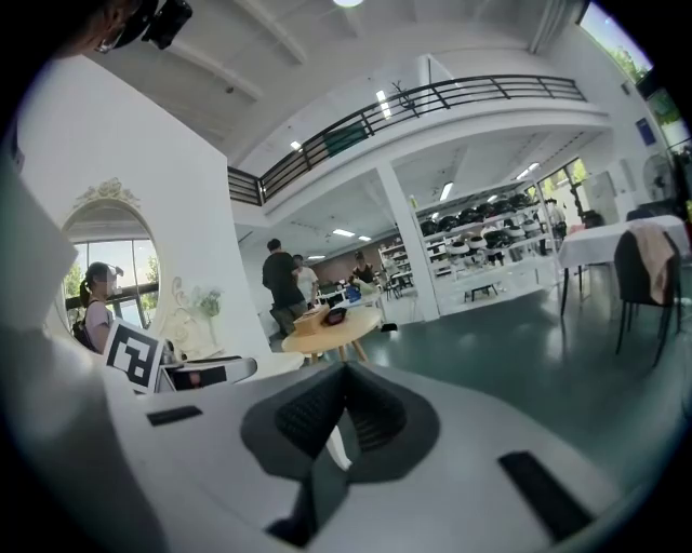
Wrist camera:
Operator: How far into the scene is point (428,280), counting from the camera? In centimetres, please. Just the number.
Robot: 207.5
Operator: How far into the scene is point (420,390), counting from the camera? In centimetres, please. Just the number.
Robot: 6.3
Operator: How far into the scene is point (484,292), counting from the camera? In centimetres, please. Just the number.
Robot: 256.4
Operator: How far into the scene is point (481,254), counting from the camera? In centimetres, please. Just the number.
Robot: 181.7
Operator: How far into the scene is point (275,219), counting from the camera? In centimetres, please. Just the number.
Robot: 291.2
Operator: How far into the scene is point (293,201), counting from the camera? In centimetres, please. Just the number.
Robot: 268.5
